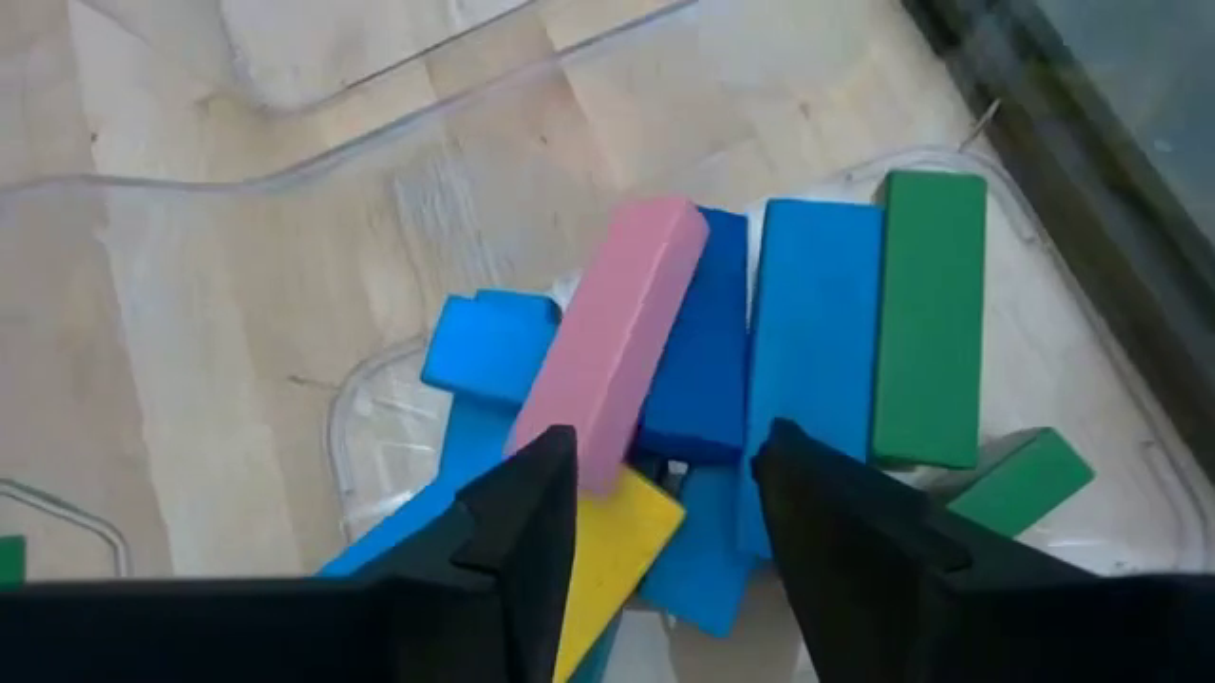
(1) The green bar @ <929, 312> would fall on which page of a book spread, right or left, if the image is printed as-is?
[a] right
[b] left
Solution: [a]
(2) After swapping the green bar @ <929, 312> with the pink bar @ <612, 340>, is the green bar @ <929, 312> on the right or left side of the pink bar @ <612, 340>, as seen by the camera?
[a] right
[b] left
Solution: [b]
